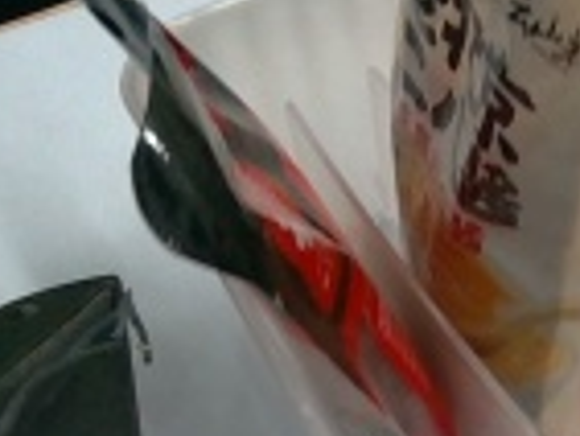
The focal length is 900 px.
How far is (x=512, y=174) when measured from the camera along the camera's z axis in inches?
5.90

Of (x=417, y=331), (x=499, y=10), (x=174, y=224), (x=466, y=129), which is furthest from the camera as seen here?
(x=417, y=331)

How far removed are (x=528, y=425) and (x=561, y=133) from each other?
0.066 metres

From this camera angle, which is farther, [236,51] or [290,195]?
[236,51]

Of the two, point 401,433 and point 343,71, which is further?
point 343,71

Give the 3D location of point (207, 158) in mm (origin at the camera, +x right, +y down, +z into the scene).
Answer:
(-10, -8, 127)

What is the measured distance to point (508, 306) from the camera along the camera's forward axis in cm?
17.6

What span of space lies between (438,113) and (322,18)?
0.081 m

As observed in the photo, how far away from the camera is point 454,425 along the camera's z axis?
19.9cm

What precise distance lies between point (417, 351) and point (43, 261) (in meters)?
0.161

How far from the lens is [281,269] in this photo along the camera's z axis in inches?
5.36

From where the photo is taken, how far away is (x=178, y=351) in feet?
0.931

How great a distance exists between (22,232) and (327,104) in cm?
12.7

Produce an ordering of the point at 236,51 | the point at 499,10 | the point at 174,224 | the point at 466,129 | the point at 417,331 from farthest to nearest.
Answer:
the point at 236,51 > the point at 417,331 > the point at 466,129 > the point at 499,10 > the point at 174,224

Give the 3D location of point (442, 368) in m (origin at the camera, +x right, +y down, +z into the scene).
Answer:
(0.034, 0.034, 0.198)

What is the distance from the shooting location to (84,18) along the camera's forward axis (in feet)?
1.364

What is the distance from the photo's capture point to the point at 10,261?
0.323 m

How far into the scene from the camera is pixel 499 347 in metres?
0.186

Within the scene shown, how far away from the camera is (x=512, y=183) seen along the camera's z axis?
15.2cm

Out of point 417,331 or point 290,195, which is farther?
point 417,331

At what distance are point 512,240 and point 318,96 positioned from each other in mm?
112

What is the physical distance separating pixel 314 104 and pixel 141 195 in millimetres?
148

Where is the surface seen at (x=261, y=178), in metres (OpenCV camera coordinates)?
(-0.004, -0.007, 0.168)
